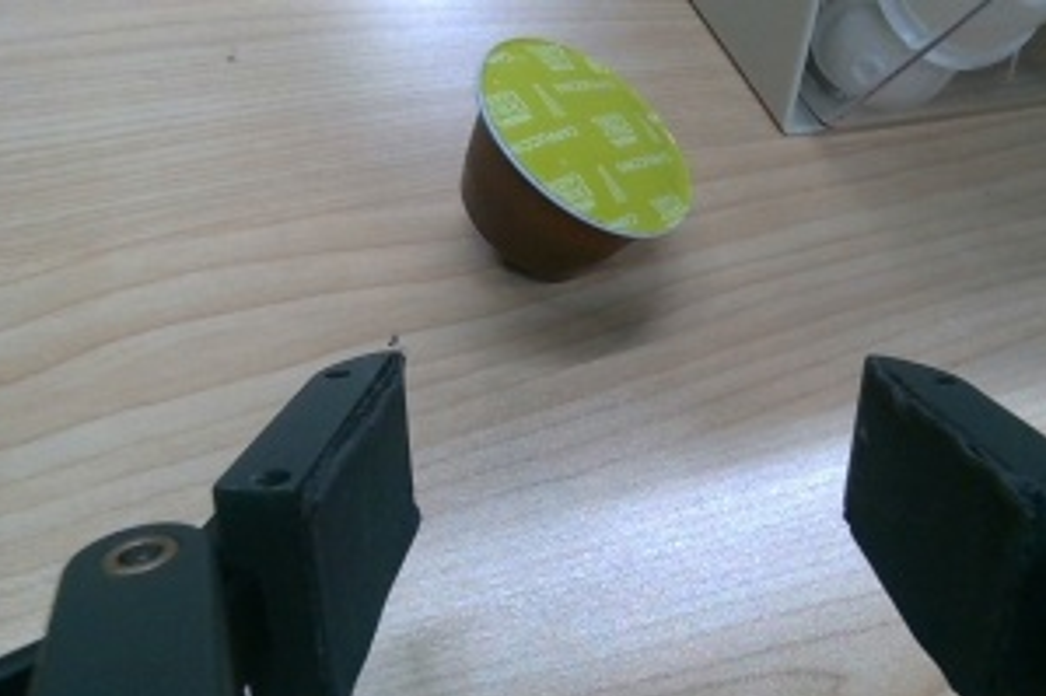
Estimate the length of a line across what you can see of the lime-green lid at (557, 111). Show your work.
True size ≈ 5.2 cm
Endpoints: (494, 48), (672, 226)
Apparent size = √((672 - 494)² + (226 - 48)²) = 252 px
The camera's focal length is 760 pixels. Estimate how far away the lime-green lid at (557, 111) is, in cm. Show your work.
Distance from the camera = focal length × true size / apparent size = 760 × 5.2 / 252 = 15.7 cm
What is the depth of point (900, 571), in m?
0.10
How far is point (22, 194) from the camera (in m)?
0.18
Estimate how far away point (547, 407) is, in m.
0.17
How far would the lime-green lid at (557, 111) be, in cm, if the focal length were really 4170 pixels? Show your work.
Distance from the camera = focal length × true size / apparent size = 4170 × 5.2 / 252 = 86.0 cm
